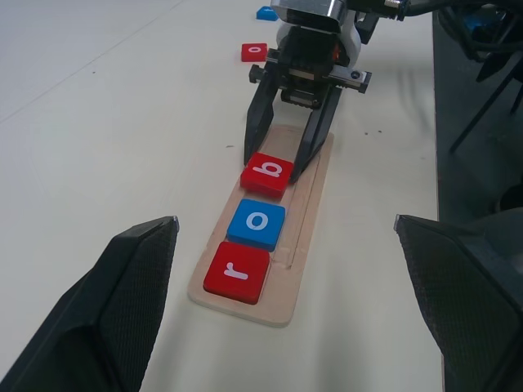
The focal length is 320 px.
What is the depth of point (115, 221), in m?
0.22
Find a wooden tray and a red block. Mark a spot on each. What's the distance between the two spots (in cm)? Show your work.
Wooden tray: pixel (273, 310), depth: about 17.1 cm
Red block: pixel (237, 273), depth: about 17.9 cm
Difference across the image: about 2.7 cm
Depth difference = 17.9 - 17.1 = 0.8 cm
Straight-line distance = sqrt(difference across the image^2 + depth difference^2) = sqrt(2.7^2 + 0.8^2) = 2.8 cm
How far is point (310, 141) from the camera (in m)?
0.23
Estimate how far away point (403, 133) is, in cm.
27.7
